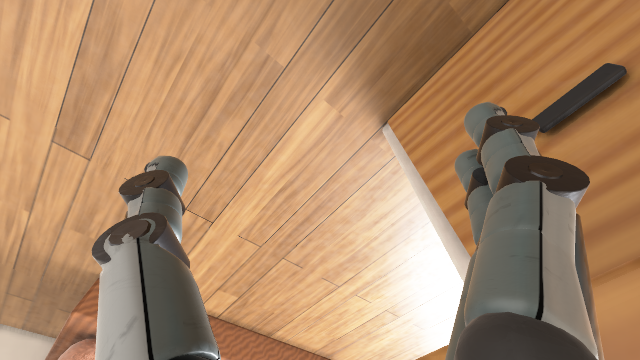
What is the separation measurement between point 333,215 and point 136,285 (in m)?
1.151

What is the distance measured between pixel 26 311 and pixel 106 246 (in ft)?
7.860

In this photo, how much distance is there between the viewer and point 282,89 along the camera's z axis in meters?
0.887

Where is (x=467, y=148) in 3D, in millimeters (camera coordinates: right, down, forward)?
(302, -64, 539)

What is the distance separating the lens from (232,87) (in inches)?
34.67

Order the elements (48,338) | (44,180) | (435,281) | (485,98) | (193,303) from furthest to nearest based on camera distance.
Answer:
(48,338) → (435,281) → (44,180) → (485,98) → (193,303)

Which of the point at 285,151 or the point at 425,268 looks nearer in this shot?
the point at 285,151

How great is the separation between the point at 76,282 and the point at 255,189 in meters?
1.218

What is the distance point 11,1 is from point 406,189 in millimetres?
1404

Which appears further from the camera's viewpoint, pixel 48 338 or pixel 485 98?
pixel 48 338

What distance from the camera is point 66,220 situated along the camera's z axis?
1.190m

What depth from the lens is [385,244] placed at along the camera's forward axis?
131.1cm

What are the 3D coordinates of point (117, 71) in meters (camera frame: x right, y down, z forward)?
(-0.650, -0.349, 0.847)

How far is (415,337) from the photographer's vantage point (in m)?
1.831

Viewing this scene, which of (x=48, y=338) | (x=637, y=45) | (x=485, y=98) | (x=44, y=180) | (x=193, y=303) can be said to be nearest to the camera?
(x=193, y=303)

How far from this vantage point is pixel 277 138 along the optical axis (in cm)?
98.5

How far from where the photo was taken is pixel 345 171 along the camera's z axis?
107.1cm

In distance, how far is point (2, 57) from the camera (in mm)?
819

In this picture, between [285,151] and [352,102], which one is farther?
[285,151]

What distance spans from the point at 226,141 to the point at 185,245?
635 millimetres

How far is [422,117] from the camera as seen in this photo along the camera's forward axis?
732mm

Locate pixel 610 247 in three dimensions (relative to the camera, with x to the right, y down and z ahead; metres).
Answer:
(0.323, 0.075, 0.293)

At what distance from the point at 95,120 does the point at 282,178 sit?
27.18 inches
